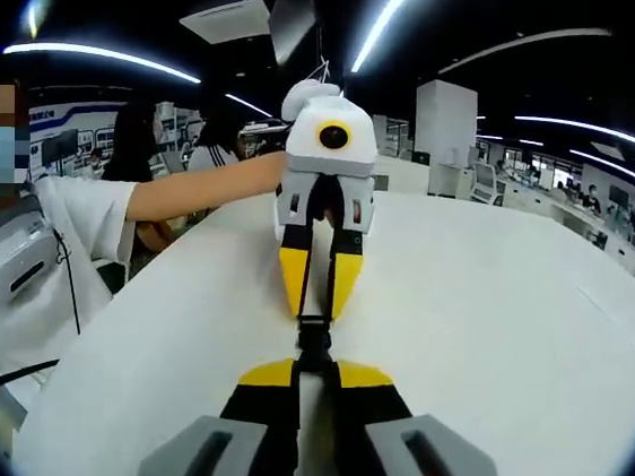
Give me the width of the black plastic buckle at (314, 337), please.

around 0.021 m

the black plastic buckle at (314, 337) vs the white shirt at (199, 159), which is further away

the white shirt

